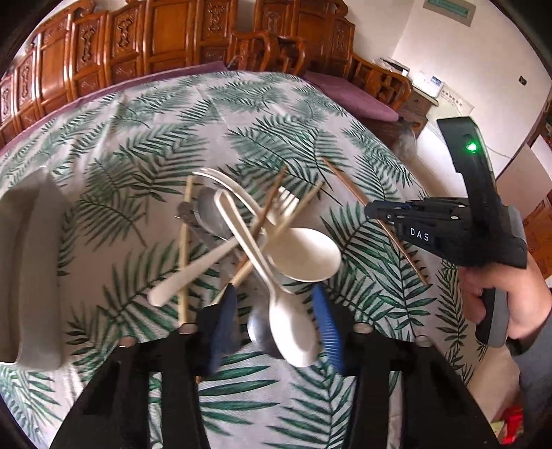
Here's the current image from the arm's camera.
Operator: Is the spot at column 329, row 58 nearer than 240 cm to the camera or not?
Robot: Yep
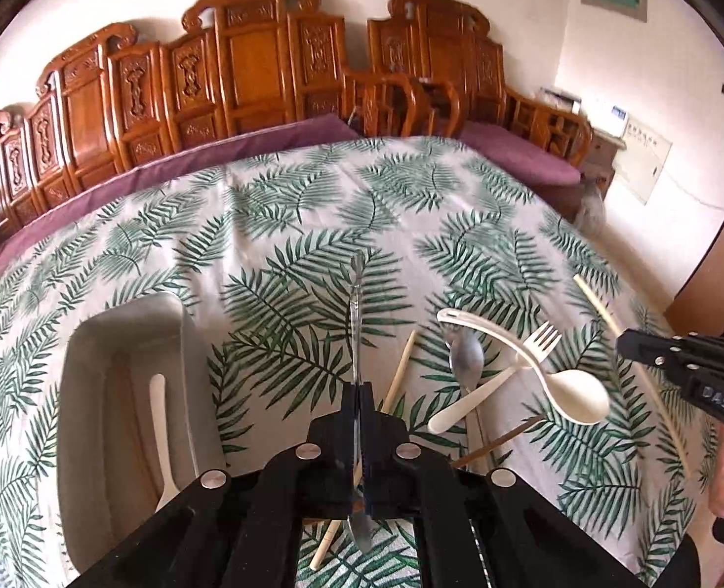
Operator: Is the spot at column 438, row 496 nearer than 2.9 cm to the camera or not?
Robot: Nope
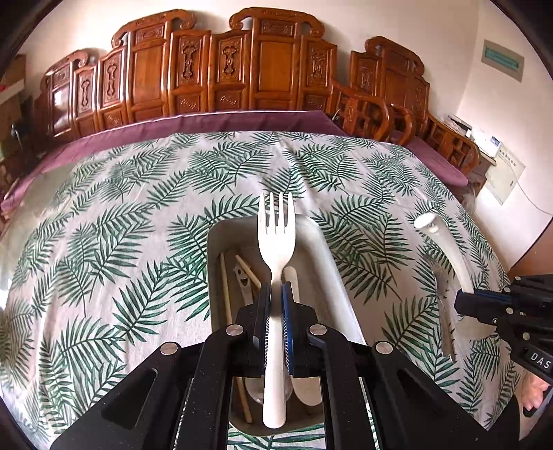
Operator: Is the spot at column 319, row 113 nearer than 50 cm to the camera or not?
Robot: Nope
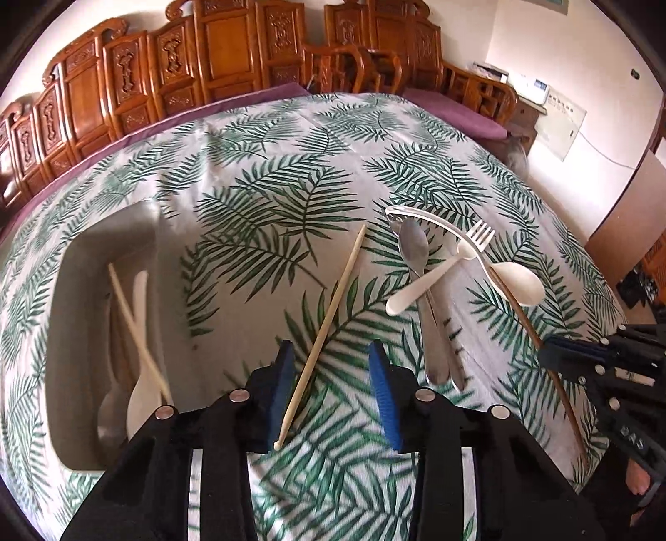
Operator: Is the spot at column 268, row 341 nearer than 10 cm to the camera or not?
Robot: Nope
